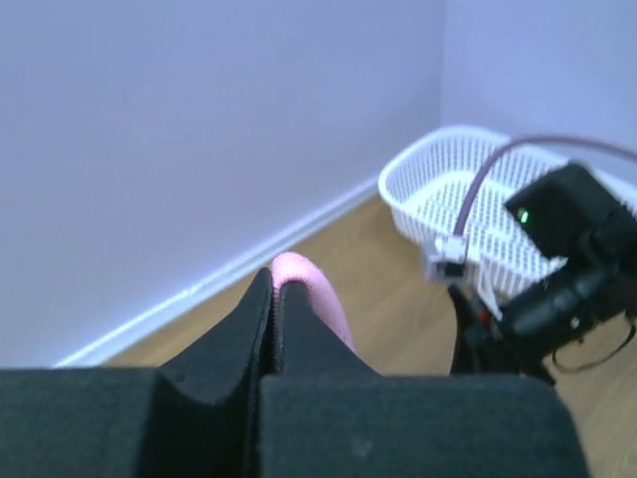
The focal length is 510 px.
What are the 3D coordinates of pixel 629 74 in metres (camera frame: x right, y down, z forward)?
(0.404, -0.213, 0.660)

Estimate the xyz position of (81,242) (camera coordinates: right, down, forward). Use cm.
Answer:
(-30.0, 0.5, 63.2)

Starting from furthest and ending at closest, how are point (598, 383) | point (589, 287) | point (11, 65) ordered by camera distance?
point (598, 383)
point (11, 65)
point (589, 287)

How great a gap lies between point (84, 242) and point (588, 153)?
0.729m

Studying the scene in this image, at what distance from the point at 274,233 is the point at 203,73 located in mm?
312

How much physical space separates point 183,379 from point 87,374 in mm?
40

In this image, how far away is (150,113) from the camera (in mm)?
597

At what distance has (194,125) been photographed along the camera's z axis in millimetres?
642

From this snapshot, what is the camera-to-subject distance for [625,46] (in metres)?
0.646

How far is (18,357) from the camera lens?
0.666 meters

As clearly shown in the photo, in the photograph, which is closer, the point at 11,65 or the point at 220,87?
the point at 11,65

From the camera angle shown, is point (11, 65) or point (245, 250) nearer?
point (11, 65)

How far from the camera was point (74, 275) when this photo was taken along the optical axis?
0.652m

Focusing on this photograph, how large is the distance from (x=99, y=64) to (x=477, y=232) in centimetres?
58.9

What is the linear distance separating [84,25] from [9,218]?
0.755 ft

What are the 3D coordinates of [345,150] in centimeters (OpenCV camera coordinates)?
(4.5, -14.9, 85.1)

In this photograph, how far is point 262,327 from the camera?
101 millimetres

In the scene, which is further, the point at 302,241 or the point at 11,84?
the point at 302,241

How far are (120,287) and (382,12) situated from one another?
0.547 m

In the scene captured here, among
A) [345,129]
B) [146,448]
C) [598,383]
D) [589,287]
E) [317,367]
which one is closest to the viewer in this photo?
[146,448]

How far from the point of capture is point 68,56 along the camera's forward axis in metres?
0.505

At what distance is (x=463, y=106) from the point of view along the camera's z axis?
0.906 m

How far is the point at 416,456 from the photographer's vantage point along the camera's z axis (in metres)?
0.031
